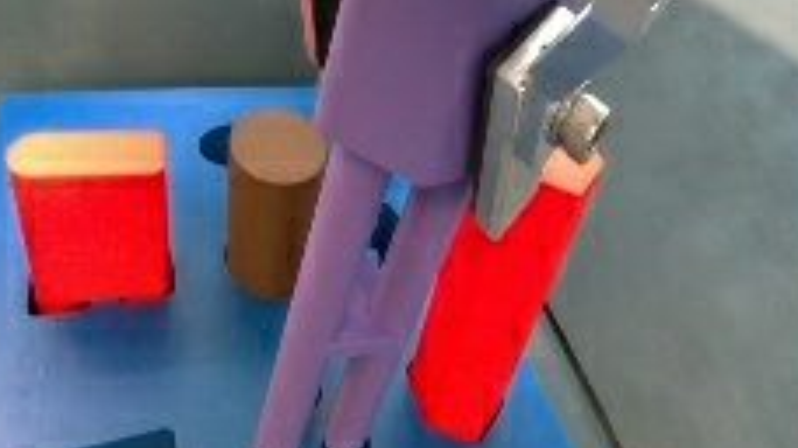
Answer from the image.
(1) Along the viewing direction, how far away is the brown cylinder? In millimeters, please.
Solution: 224
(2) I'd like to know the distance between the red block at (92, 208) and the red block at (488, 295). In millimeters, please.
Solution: 146
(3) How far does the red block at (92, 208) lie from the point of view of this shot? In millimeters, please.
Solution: 202
